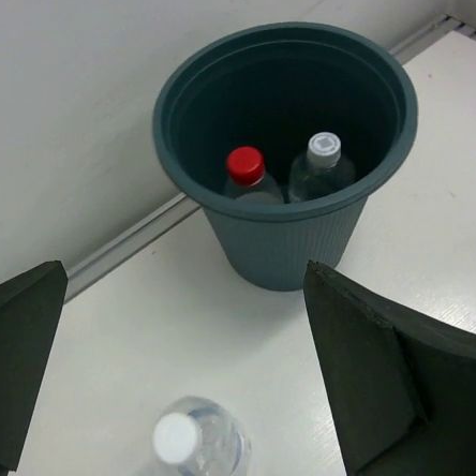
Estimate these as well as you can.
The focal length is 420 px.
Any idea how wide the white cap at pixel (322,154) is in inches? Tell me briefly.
Width-wise, the white cap at pixel (322,154) comes in at 1.2 in.

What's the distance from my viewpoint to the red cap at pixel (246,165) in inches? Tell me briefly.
In this image, the depth of the red cap at pixel (246,165) is roughly 14.4 in.

